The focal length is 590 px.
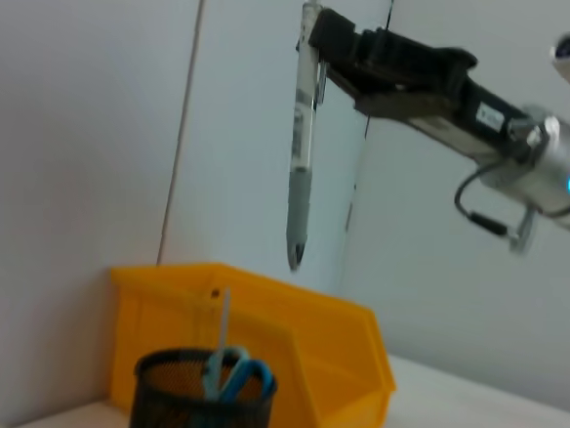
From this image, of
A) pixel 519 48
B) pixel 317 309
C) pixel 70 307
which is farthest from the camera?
pixel 519 48

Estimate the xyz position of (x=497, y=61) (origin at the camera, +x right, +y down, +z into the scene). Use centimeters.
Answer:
(28.3, -20.4, 80.1)

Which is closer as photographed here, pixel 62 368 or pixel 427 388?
pixel 62 368

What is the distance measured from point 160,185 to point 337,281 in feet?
1.472

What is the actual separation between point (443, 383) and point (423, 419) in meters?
0.143

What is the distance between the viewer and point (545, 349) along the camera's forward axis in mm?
781

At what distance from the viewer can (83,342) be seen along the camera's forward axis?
0.499 m

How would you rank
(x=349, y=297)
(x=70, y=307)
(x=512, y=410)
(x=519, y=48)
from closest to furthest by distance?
(x=70, y=307) < (x=512, y=410) < (x=519, y=48) < (x=349, y=297)

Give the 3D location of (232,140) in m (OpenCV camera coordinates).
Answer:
(-0.054, -0.076, 0.613)

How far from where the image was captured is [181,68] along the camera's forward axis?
0.530 m

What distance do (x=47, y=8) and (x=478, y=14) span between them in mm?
590

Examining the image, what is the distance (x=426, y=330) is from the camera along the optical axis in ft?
2.809

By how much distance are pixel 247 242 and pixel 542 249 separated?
1.287ft

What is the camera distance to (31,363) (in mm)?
458

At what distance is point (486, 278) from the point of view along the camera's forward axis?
81.6 centimetres

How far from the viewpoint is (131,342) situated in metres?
0.497

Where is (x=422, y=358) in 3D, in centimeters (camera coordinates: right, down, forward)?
(19.8, 20.8, 85.8)

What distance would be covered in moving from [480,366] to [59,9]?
0.681 meters

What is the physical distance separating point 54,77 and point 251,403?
0.273 metres

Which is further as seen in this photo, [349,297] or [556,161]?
[349,297]

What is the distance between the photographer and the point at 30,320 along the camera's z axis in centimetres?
44.9

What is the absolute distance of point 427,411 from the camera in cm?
63.8
